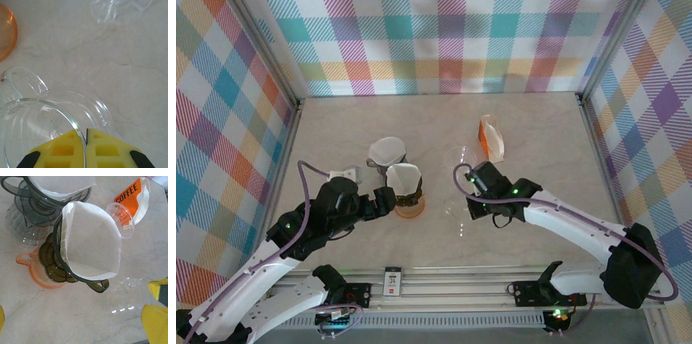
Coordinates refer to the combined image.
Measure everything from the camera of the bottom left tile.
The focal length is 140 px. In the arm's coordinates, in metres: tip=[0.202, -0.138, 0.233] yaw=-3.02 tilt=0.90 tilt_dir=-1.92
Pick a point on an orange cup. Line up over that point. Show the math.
Orange cup: pixel (37, 275)
Where the gripper would land: (17, 308)
Error right in the picture ≈ 0.031 m
Error up in the picture ≈ 0.067 m
Picture right, in the arm's axes = (cos(yaw), sin(yaw)) = (cos(-3.02), sin(-3.02)) = (-0.993, -0.121)
Picture up, in the arm's axes = (-sin(yaw), cos(yaw)) = (0.121, -0.993)
Move = error right · picture right + error up · picture up = 0.031 · (-0.993, -0.121) + 0.067 · (0.121, -0.993) = (-0.023, -0.070) m
New position = tip + move = (0.202, -0.138) + (-0.023, -0.070) = (0.179, -0.208) m
Length of the move = √((-0.023)² + (-0.070)²) = 0.074 m
Lined up before moving (within 0.02 m)? 0.074 ≥ 0.02, so no
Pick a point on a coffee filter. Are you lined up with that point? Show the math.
Coffee filter: pixel (93, 242)
Where the gripper would land: (17, 308)
Error right in the picture ≈ 0.079 m
Error up in the picture ≈ 0.099 m
Picture right, in the arm's axes = (cos(yaw), sin(yaw)) = (cos(-3.02), sin(-3.02)) = (-0.993, -0.121)
Picture up, in the arm's axes = (-sin(yaw), cos(yaw)) = (0.121, -0.993)
Move = error right · picture right + error up · picture up = 0.079 · (-0.993, -0.121) + 0.099 · (0.121, -0.993) = (-0.066, -0.108) m
New position = tip + move = (0.202, -0.138) + (-0.066, -0.108) = (0.136, -0.246) m
Length of the move = √((-0.066)² + (-0.108)²) = 0.127 m
Lined up (within 0.02 m)? 0.127 ≥ 0.02, so no
